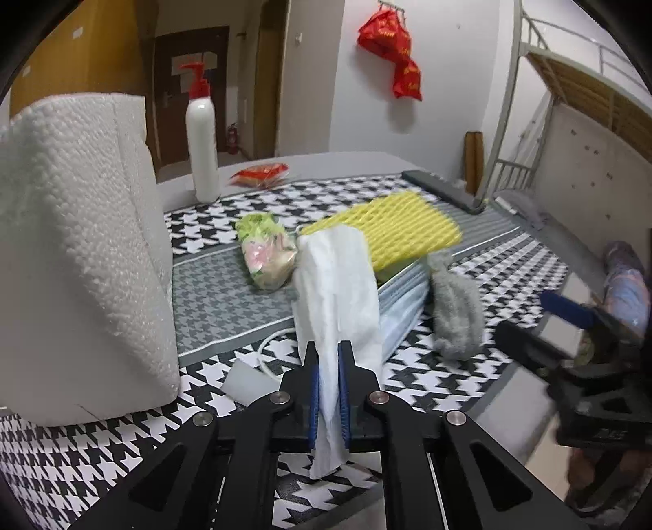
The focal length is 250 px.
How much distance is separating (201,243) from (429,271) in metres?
0.220

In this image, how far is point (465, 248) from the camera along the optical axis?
27.8 cm

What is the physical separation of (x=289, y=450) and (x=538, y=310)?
11.30 inches

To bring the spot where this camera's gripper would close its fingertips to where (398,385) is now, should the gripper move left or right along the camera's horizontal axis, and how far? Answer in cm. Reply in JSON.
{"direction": "right", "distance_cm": 4.5}

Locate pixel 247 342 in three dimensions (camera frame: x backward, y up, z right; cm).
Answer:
(-16.2, -4.0, -5.4)

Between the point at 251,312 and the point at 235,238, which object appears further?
the point at 235,238

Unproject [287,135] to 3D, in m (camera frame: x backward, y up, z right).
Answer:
(-1.673, 1.141, -0.311)

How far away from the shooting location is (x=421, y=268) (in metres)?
0.172

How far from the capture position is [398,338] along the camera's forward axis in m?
0.162

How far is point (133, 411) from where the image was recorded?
0.104 meters

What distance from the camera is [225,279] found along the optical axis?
0.204m

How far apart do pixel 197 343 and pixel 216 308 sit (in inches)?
1.30

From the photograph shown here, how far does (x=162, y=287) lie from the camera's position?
151 millimetres

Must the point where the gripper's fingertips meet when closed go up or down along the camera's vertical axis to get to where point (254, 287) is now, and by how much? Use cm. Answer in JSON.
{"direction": "up", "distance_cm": 3.1}

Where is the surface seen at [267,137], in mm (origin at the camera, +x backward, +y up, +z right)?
(-2351, 1592, -659)

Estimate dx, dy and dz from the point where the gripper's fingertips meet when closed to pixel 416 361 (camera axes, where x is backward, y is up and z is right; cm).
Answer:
(-3.0, -1.9, 6.1)

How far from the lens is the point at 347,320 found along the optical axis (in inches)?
5.13

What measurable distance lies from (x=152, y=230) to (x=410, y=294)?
7.61 inches

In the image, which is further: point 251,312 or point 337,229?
point 251,312

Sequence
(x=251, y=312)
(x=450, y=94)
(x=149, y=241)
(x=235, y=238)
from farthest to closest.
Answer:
(x=450, y=94), (x=235, y=238), (x=251, y=312), (x=149, y=241)

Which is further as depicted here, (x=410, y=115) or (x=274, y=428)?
(x=410, y=115)

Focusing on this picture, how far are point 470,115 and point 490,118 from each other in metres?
0.298

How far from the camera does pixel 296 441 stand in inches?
2.55

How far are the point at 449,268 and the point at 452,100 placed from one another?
6.439 feet

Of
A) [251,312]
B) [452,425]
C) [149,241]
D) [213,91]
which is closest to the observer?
[452,425]

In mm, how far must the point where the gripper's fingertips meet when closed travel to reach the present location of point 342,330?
14

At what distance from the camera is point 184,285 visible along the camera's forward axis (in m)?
0.193
